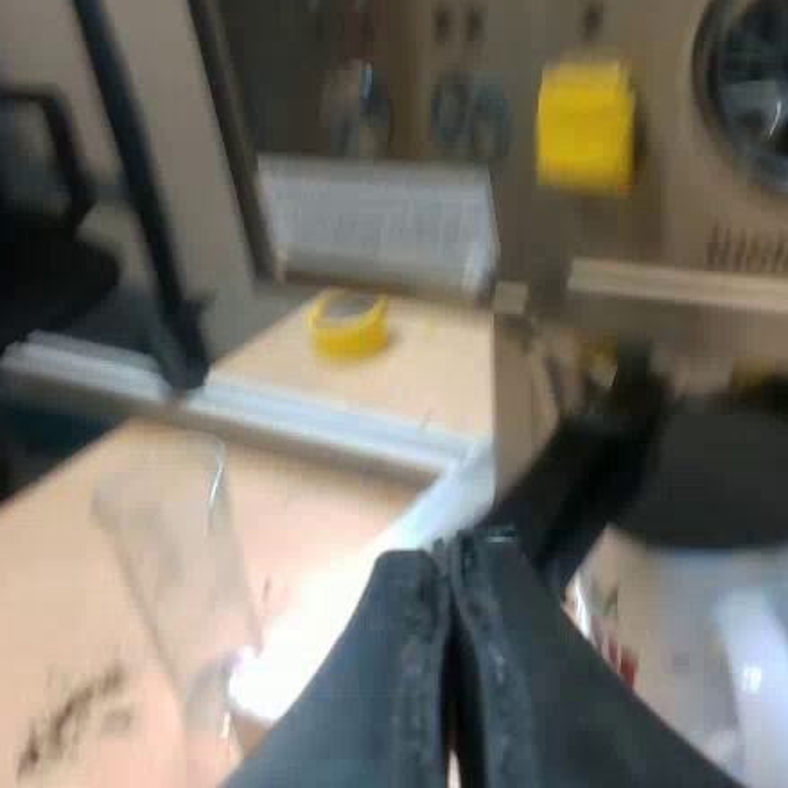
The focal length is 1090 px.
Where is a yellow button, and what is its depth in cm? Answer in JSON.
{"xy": [586, 110], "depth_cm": 21.9}
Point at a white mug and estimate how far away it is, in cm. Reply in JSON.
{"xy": [726, 636], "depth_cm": 29.1}
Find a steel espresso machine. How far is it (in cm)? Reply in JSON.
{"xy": [690, 149], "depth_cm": 21.6}
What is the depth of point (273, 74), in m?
0.263
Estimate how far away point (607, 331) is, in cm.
24.8
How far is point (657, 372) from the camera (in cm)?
28.1
